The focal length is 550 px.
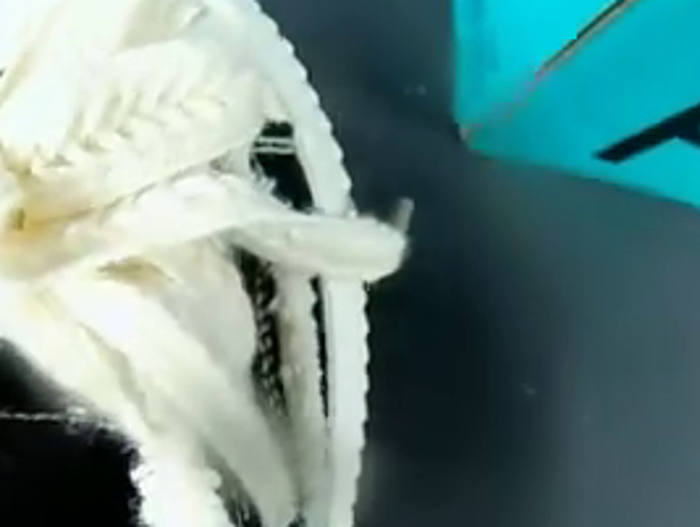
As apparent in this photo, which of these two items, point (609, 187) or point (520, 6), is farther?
point (609, 187)

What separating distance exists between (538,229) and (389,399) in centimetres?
10.1

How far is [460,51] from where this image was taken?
0.779 ft

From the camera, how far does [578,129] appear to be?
19.7 centimetres

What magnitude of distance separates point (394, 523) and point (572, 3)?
205 millimetres

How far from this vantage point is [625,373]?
0.239 m

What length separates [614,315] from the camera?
24.1 centimetres

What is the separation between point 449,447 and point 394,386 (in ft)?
0.118

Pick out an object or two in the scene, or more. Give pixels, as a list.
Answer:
- shoe (145, 247)

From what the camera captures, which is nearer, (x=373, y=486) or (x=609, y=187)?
(x=373, y=486)

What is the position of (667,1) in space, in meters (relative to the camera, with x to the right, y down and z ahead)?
(0.077, -0.068, 0.109)

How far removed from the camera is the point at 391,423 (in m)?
0.219

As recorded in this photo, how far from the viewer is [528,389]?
0.230 meters

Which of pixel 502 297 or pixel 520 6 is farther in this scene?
pixel 502 297

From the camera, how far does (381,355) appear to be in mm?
221

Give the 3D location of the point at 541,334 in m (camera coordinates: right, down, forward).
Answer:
(0.084, 0.029, 0.234)

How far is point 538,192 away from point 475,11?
8.5 cm

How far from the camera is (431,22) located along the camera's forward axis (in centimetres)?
24.2
